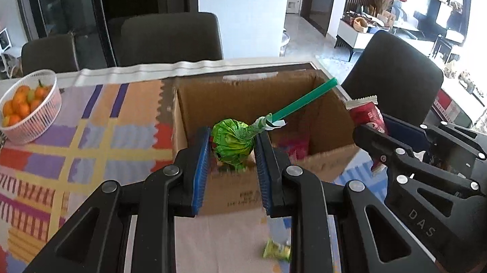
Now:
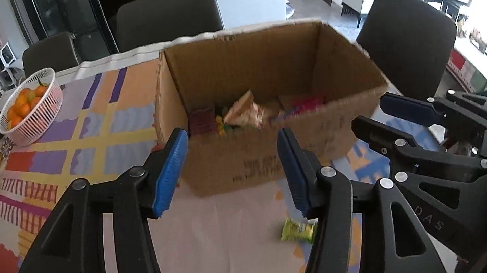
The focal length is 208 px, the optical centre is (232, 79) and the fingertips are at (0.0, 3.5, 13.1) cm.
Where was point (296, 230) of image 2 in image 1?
[276, 249]
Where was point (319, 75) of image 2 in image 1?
[307, 119]
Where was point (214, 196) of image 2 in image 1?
[207, 216]
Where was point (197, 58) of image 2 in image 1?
[205, 96]
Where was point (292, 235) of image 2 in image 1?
[273, 253]
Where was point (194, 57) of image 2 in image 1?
[202, 94]
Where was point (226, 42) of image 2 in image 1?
[233, 86]
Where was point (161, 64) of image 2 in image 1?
[174, 101]
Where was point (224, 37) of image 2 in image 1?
[232, 82]
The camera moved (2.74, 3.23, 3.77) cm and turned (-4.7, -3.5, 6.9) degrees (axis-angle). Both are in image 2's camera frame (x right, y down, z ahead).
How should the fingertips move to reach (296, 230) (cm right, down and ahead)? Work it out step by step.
Match in image 1: (276, 249)
Lens distortion: too large to triangulate
Depth by eye: about 19.1 cm
Right of the camera: about 7.6 cm
Down from the camera: about 17.9 cm
From the fingertips = (right, down, depth) - fingertips = (7.6, 17.9, 19.1) - (0.0, 3.5, 13.1) = (7.6, 14.4, 6.0) cm
If I closed now, would that point be between the fingertips? no
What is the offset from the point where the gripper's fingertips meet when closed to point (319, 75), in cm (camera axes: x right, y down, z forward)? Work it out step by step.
Match in image 1: (307, 119)
Lens distortion: too large to triangulate
Depth by eye: about 32.1 cm
Right of the camera: about 14.3 cm
Down from the camera: about -0.8 cm
From the fingertips = (right, down, depth) - fingertips = (14.3, -0.8, 32.1) - (0.0, 3.5, 13.1) = (14.3, -4.3, 19.0) cm
If I closed now, would that point be between the fingertips? no
